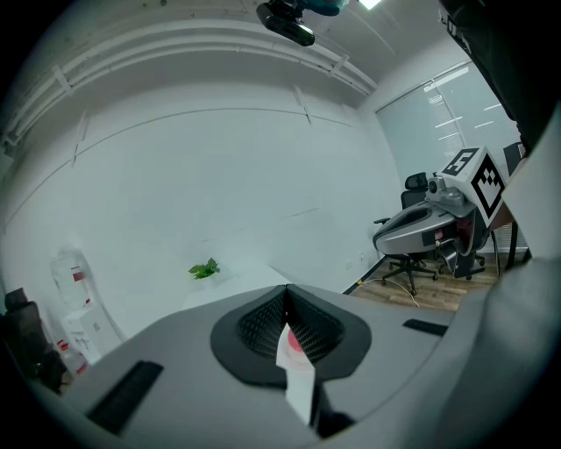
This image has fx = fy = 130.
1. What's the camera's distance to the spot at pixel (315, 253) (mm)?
1188 mm
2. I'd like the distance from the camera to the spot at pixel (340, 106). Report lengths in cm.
156.3 cm
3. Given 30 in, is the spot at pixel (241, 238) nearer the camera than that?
no
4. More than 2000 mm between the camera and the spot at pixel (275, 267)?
no
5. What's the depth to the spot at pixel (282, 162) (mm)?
1094 mm
